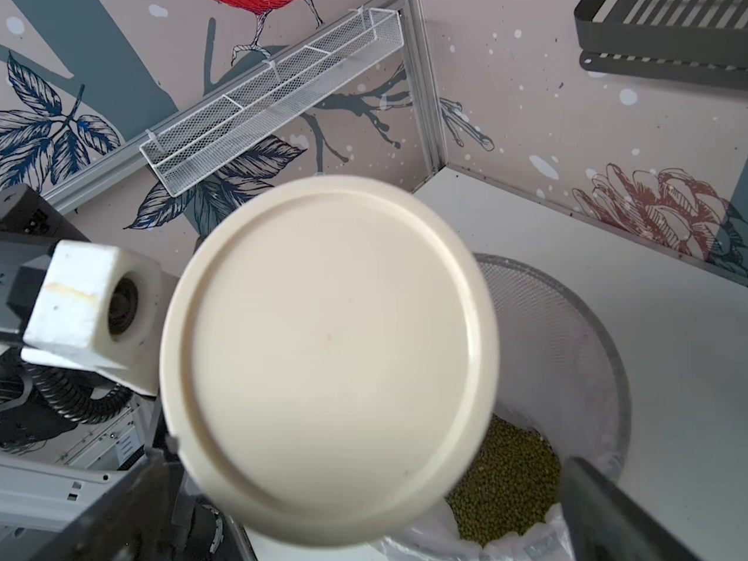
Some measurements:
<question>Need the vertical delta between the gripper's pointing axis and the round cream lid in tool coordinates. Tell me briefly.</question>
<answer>Roughly 2.7 centimeters up.</answer>
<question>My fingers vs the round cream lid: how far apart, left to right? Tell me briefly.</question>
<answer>0.7 centimeters left, more or less.</answer>
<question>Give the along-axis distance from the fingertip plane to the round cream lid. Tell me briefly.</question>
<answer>Estimated 1.6 centimeters.</answer>
